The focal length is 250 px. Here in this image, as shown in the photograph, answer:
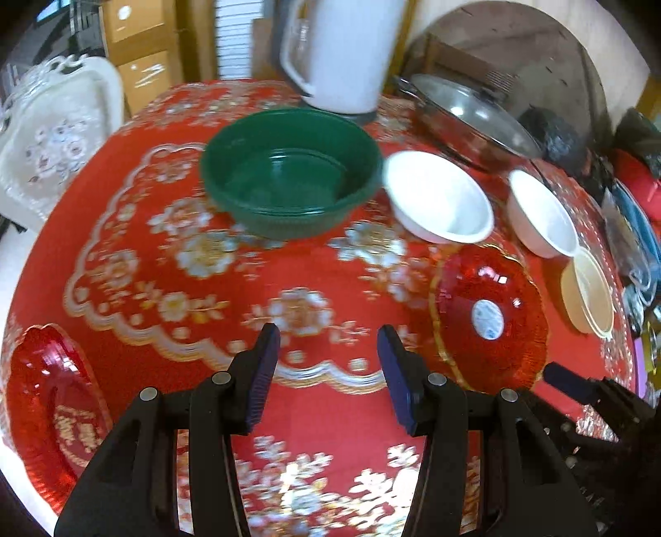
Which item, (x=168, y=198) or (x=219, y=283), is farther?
(x=168, y=198)

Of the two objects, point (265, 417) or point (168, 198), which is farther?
point (168, 198)

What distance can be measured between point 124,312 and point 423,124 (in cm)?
48.6

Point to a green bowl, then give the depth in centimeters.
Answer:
(291, 174), 27.8 centimeters

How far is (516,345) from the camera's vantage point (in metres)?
0.204

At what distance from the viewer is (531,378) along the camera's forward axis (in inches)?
7.06

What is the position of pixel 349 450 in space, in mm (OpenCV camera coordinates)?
(16, 133, 155)

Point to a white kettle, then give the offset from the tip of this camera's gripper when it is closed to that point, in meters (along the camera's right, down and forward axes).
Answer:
(342, 54), offset (0.021, -0.327, 0.122)

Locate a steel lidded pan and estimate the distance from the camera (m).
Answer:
(471, 111), 0.375 m

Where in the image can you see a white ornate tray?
(54,136)

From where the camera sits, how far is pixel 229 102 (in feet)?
1.207

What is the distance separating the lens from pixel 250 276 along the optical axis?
0.213 metres

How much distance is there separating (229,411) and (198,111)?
47.6cm

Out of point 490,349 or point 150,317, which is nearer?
point 150,317

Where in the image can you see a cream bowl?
(588, 291)

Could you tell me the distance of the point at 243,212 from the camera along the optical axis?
0.172 m

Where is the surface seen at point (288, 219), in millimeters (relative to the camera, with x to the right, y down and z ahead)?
(-27, -36, 175)

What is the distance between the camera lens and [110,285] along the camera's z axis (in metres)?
0.187

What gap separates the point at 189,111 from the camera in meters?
0.348

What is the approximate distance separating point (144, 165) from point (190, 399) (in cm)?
35.1

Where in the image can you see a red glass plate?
(488, 313)

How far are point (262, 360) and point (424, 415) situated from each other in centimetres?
6.1

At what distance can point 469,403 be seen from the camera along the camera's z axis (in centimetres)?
6.7
